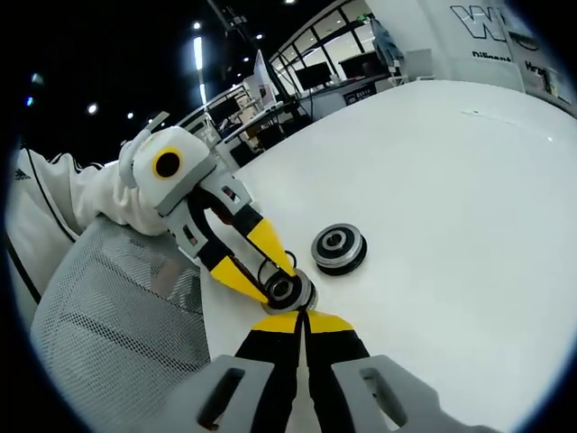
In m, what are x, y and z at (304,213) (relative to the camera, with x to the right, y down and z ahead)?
(0.008, -0.010, 0.227)

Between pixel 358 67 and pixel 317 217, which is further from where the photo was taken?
pixel 358 67

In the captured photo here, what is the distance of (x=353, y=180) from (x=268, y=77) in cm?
62.9

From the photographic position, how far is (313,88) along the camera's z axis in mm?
2290

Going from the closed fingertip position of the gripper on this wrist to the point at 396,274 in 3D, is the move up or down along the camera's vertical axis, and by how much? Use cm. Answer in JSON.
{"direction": "up", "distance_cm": 2.4}

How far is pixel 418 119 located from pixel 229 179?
0.376 m

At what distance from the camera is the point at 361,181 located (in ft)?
0.725

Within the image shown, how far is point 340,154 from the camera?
12.13 inches

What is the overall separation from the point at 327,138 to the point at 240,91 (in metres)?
5.735

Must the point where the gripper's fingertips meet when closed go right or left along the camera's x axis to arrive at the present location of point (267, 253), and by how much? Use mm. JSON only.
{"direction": "left", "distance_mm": 27}

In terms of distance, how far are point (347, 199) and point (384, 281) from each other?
110 millimetres

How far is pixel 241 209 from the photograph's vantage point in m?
0.150

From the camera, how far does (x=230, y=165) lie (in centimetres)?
398.6

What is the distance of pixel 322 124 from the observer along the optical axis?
53.6cm

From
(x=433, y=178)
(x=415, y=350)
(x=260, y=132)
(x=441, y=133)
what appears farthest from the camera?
(x=260, y=132)

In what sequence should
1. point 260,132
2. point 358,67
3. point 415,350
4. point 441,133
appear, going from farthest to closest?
point 260,132, point 358,67, point 441,133, point 415,350

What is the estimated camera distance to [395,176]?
198 millimetres

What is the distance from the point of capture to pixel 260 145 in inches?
150.11

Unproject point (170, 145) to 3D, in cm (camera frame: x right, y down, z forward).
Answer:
(-8.9, -5.3, 10.5)

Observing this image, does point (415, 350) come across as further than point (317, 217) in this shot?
No

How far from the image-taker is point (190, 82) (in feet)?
10.218

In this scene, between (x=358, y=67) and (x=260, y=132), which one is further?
(x=260, y=132)

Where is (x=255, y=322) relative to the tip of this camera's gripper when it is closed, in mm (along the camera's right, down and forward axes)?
(-40, 24, 18)

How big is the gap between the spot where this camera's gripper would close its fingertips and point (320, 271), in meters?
0.038

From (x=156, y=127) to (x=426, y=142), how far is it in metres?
6.123

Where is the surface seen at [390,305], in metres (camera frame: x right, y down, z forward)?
(0.061, 0.055, 0.106)

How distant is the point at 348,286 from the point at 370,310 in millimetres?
27
